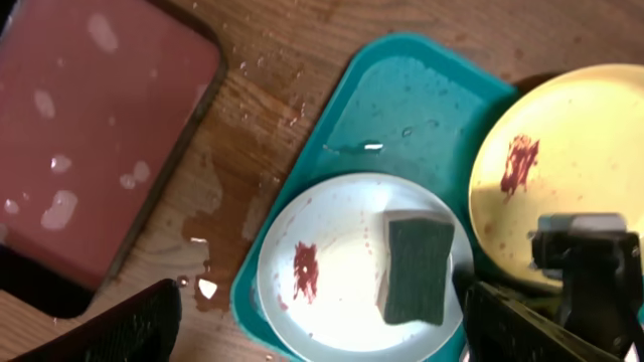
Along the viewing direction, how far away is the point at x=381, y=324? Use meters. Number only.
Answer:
0.308
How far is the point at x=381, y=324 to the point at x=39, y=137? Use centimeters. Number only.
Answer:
35.0
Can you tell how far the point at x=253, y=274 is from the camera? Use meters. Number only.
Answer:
0.302
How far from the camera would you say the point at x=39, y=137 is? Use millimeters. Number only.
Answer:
283
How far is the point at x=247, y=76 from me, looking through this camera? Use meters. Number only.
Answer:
0.280
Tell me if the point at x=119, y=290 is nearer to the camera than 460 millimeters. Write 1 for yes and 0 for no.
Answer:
1
